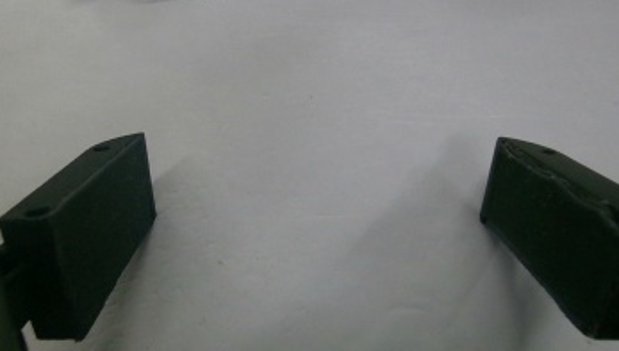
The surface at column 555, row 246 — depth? Around 7.1 cm.
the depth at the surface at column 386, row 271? It's about 9.4 cm away.
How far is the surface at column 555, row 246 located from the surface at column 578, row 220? Around 0.8 cm, point to point.
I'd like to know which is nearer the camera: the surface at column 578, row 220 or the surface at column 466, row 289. I'd say the surface at column 578, row 220.
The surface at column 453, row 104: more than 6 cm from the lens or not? Yes.
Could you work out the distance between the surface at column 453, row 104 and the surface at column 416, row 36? Straight line: 2.7 cm.
